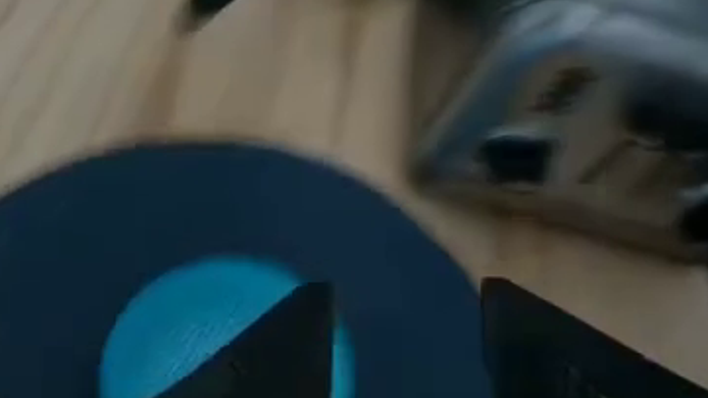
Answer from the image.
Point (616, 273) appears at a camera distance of 49.5 cm.
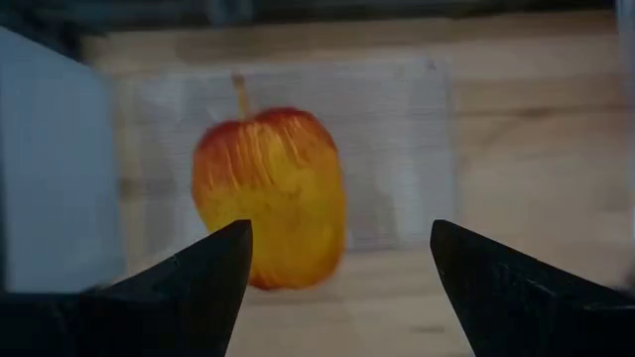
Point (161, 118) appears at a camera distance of 19.4 cm.
